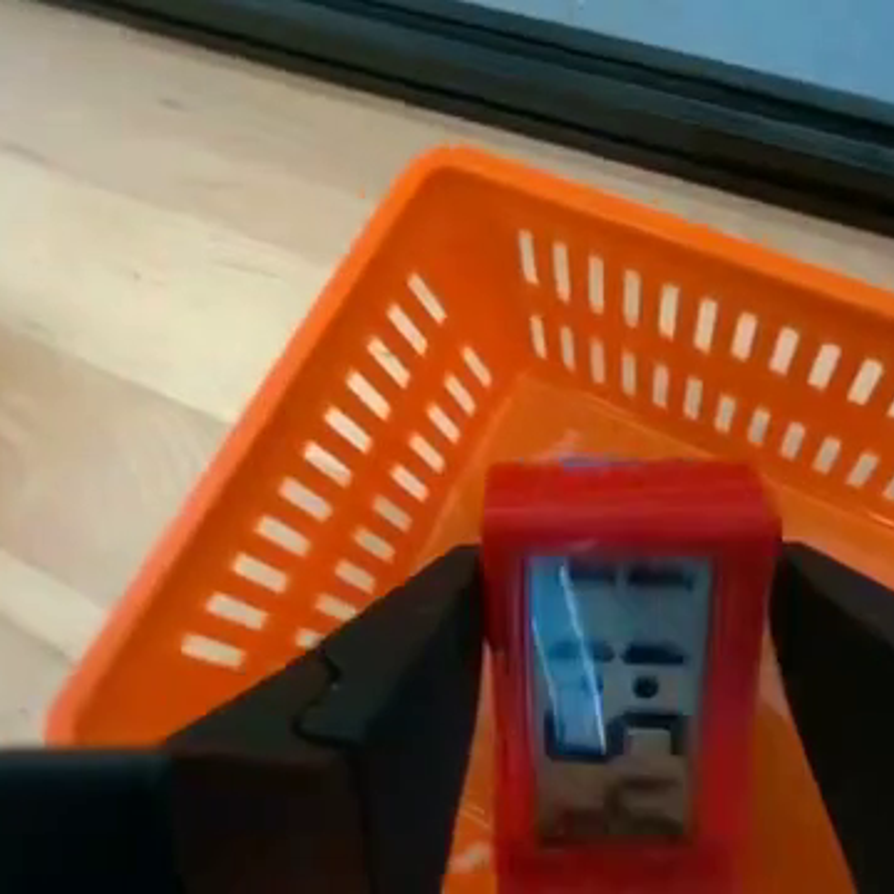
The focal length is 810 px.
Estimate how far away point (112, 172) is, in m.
0.22
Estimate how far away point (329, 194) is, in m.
0.21
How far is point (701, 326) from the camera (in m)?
0.15
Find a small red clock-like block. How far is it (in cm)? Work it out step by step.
Location: (627, 545)
Endpoints: (495, 677), (756, 677)
Span in pixels = 756 - 495 = 261 px
True span ~ 3.1 cm
Distance from the camera = focal length * true span / span in pixels = 810 * 3.1 / 261 = 9.6 cm
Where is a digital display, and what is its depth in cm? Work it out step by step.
Location: (617, 609)
Endpoints: (532, 700), (701, 700)
Span in pixels = 701 - 532 = 169 px
True span ~ 2.0 cm
Distance from the camera = focal length * true span / span in pixels = 810 * 2.0 / 169 = 9.6 cm
